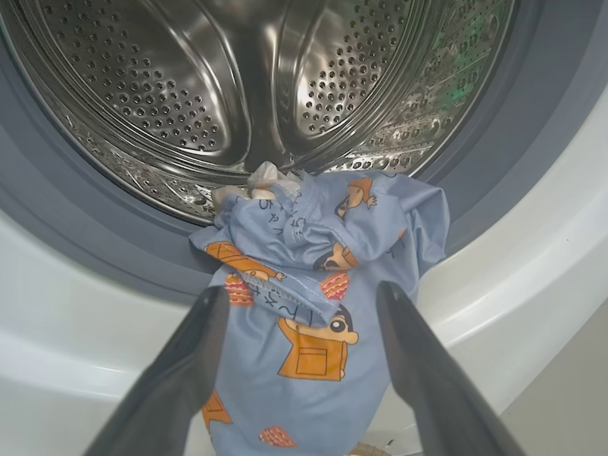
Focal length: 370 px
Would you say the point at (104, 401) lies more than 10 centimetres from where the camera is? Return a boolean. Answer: true
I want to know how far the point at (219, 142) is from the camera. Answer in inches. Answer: The camera is 22.5 inches from the point at (219, 142).
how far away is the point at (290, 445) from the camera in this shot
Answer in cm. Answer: I'd say 21.3 centimetres.
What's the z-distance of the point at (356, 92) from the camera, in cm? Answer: About 55.8 centimetres from the camera.
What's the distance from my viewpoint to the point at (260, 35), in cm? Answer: I'd say 46.7 centimetres.
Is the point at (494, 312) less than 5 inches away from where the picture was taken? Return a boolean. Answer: false
